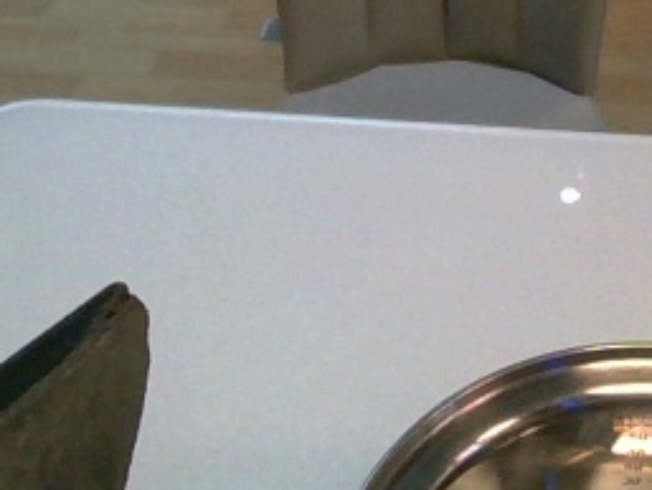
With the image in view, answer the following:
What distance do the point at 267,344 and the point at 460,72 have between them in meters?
0.94

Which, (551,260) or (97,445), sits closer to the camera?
(97,445)

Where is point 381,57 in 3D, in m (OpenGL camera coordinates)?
(0.085, 0.285, -1.524)

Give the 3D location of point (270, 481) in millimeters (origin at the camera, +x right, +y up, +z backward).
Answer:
(-27, -121, -554)

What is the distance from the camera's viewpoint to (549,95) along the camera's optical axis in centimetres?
141.5

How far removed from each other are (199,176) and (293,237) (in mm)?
107

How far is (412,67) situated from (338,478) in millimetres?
1038

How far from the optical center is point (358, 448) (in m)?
0.57

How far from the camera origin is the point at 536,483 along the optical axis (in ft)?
1.31

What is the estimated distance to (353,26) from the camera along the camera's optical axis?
1.47 meters

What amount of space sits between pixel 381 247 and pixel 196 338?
5.54 inches

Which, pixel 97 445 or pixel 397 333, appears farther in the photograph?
pixel 397 333

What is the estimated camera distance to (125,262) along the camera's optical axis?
27.87 inches

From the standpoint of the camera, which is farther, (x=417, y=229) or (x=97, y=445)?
(x=417, y=229)

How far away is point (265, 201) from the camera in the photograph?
0.75 m

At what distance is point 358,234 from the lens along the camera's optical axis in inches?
28.19

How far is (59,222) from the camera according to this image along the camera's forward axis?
2.442 feet

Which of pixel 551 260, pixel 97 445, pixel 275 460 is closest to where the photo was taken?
pixel 97 445

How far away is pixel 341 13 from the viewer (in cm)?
144.3

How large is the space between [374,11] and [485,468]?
3.864 feet

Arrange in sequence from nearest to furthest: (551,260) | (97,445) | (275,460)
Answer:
(97,445)
(275,460)
(551,260)

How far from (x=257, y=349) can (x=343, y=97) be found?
865 millimetres

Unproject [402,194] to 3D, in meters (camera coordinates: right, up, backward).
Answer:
(0.057, 0.038, -0.750)
